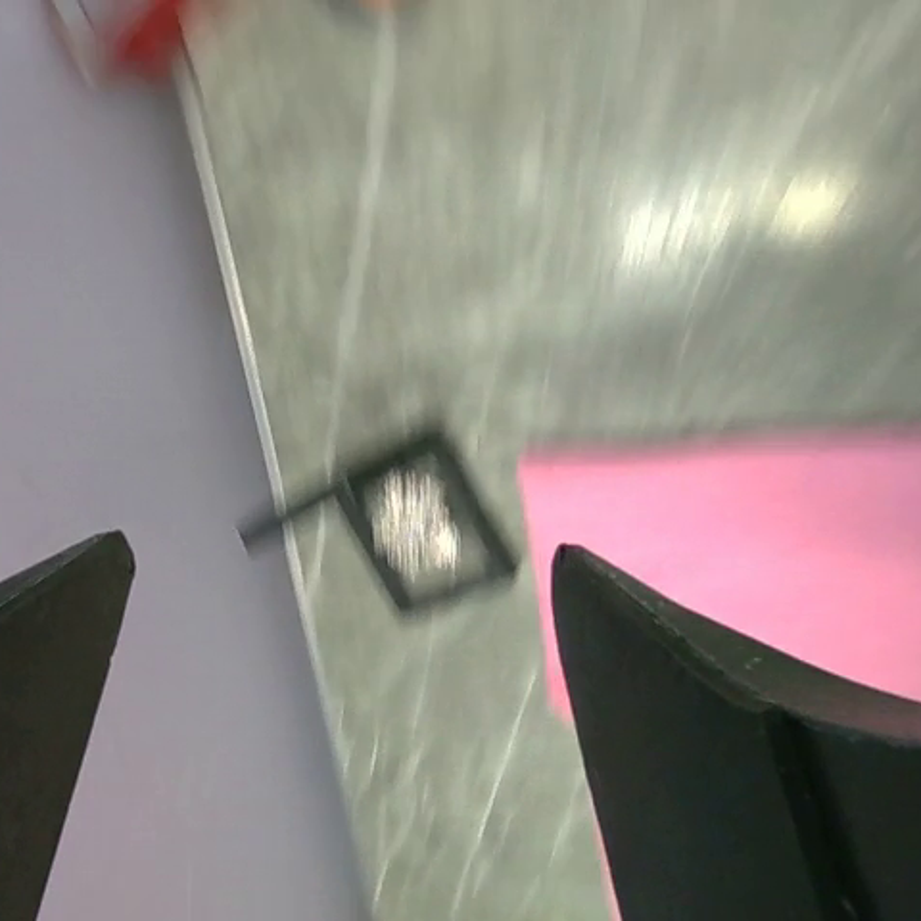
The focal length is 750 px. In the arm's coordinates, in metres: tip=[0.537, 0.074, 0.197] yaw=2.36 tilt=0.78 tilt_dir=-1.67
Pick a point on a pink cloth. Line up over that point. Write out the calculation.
Pink cloth: at (833, 547)
Going straight down, the gripper lands at: (597, 397)
Gap right in the image ≈ 0.089 m
Gap up in the image ≈ -0.043 m
Image right, in the arm's axes = (cos(yaw), sin(yaw)) = (cos(2.36), sin(2.36)) = (-0.710, 0.704)
Image up, in the arm's axes = (-sin(yaw), cos(yaw)) = (-0.704, -0.710)
Move = gap right × image right + gap up × image up = 0.089 × (-0.710, 0.704) + (-0.043) × (-0.704, -0.710) = (-0.033, 0.093) m
Target = tip + move = (0.537, 0.074) + (-0.033, 0.093) = (0.504, 0.167) m
Length of the move = √((-0.033)² + 0.093²) = 0.099 m
Lined up before the move (within 0.02 m)? 0.099 ≥ 0.02, so no
